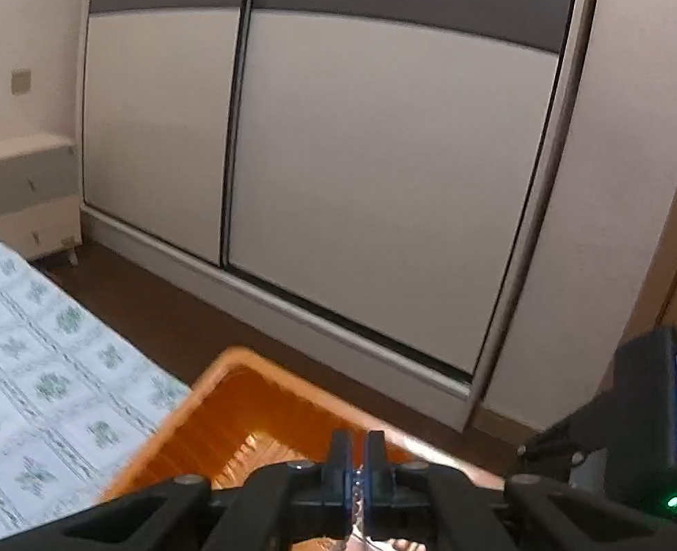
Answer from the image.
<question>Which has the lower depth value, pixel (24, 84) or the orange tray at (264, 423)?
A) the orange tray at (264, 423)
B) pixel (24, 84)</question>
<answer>A) the orange tray at (264, 423)</answer>
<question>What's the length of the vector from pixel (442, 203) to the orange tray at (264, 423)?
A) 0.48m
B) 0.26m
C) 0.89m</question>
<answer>C) 0.89m</answer>
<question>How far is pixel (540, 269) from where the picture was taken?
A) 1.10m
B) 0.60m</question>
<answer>A) 1.10m</answer>
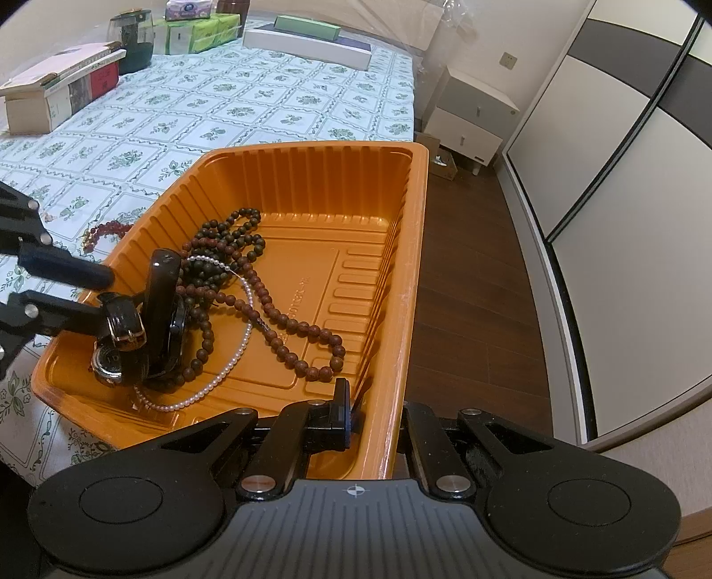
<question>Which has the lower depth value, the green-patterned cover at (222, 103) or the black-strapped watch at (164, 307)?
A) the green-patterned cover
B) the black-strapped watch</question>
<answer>B) the black-strapped watch</answer>
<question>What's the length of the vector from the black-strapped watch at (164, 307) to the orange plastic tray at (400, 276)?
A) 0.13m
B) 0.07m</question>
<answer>A) 0.13m</answer>
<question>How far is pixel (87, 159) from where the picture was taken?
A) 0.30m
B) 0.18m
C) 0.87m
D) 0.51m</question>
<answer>A) 0.30m</answer>
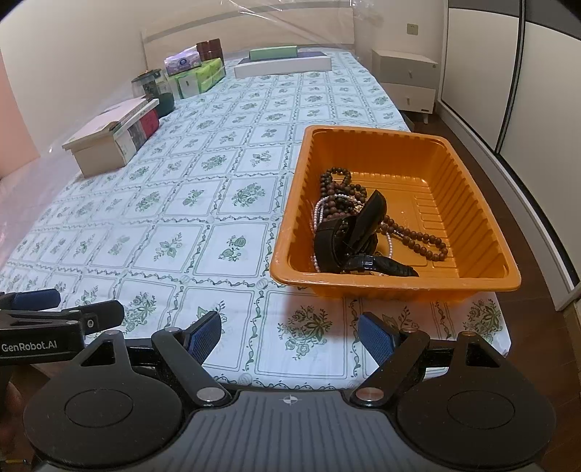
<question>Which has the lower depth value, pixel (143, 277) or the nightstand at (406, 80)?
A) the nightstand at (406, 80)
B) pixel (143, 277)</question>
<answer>B) pixel (143, 277)</answer>
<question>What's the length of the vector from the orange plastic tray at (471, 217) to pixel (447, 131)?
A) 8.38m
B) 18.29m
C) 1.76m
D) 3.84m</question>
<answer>C) 1.76m</answer>
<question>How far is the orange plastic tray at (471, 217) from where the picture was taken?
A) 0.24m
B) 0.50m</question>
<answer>A) 0.24m</answer>
